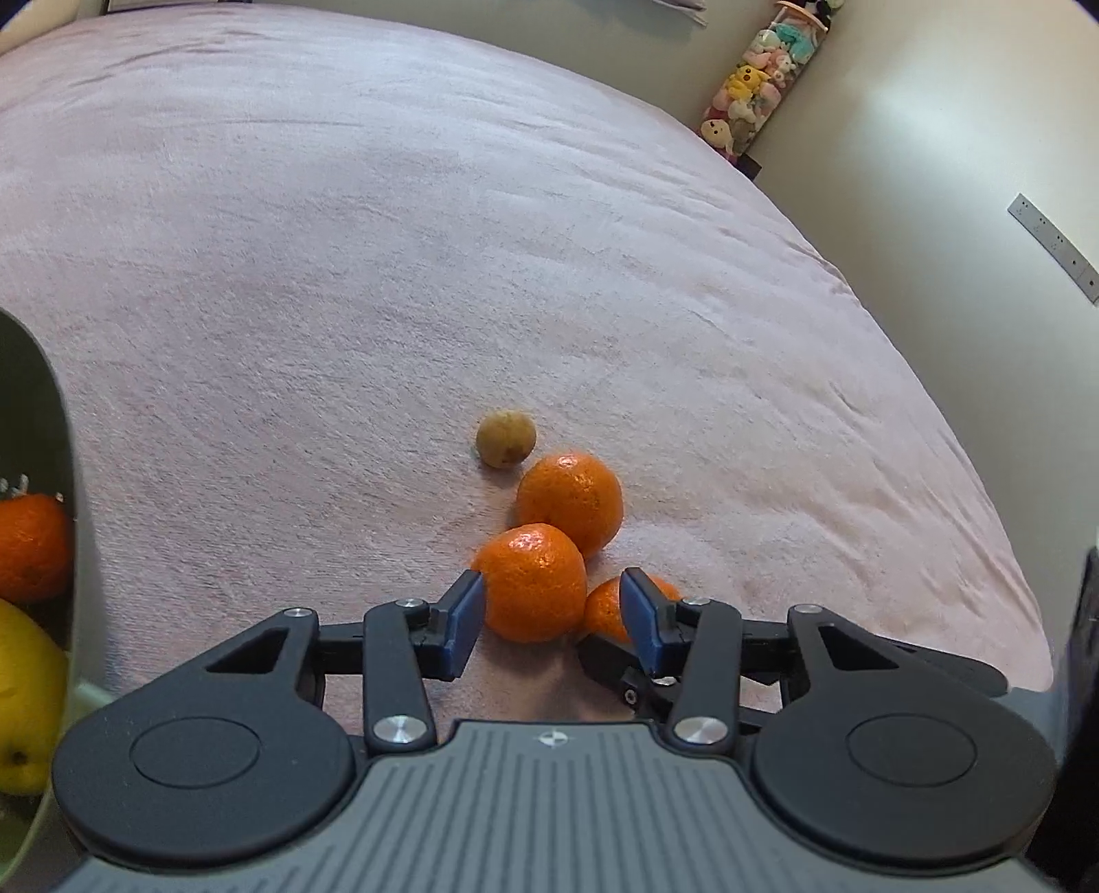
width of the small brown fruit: 1.1 inches
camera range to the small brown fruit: 9.1 inches
